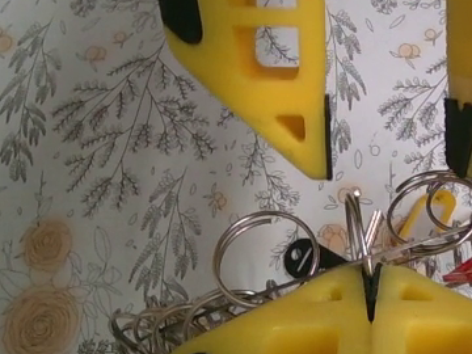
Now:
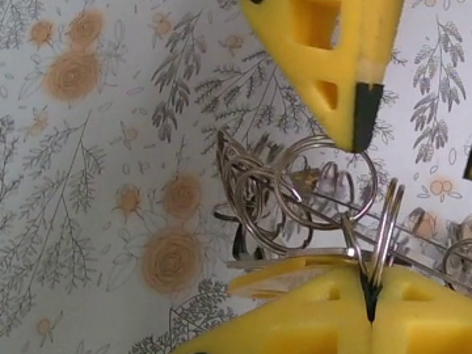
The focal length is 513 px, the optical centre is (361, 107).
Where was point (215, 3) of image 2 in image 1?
[68, 9]
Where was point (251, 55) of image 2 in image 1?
[117, 67]
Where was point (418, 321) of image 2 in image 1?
on the gripper
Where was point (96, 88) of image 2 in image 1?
out of view
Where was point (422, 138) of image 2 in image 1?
hidden
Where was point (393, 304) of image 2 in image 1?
on the gripper
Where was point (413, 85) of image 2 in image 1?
hidden
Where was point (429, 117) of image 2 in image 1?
hidden
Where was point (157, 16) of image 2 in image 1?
out of view
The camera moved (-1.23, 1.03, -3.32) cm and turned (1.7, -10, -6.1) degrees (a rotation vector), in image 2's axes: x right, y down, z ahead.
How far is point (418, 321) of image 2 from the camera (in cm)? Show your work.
Same point in image 1: it moves with the camera, so can't triangulate
Estimated depth ≈ 7.1 cm
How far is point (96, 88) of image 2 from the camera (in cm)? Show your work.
Same point in image 1: out of view, so can't triangulate
Estimated depth ≈ 38.6 cm
